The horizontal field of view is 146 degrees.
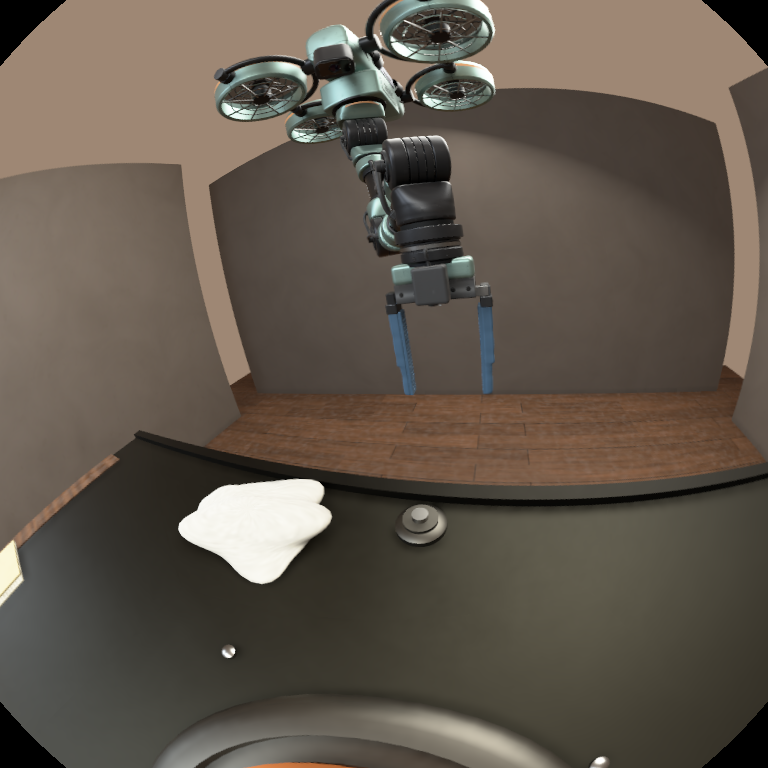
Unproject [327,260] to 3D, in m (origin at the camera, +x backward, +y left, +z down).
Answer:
(-2.193, 0.443, -0.969)

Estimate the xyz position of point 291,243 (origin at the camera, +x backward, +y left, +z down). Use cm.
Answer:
(-221.6, 76.4, -116.0)

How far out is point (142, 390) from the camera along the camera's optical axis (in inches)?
64.79

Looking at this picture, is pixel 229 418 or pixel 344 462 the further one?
pixel 229 418

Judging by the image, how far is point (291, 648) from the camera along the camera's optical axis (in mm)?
243

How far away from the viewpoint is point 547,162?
1.385m

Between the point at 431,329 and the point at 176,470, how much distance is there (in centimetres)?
190.3

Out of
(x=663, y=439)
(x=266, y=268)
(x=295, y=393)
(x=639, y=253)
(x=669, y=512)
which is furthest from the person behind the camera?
(x=295, y=393)

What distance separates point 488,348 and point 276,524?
37.3cm

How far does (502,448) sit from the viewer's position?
163.4cm

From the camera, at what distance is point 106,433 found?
1.352 metres

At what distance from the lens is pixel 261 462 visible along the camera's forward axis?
58.6cm

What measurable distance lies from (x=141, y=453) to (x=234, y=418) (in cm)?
191.7

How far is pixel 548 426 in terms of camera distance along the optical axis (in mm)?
1722

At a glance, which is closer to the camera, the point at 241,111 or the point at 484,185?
the point at 241,111

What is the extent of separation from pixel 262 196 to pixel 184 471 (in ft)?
7.947

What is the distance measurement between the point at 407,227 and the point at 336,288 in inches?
84.49

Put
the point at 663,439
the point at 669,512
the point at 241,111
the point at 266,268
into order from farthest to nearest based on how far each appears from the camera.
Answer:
the point at 266,268 > the point at 663,439 > the point at 241,111 > the point at 669,512

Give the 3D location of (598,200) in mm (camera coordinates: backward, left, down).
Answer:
(-1371, -1426, -1220)

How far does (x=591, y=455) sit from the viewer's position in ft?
4.535

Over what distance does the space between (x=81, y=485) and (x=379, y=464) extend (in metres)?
1.479

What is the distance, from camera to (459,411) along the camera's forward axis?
2101 mm

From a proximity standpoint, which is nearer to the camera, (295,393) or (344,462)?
(344,462)
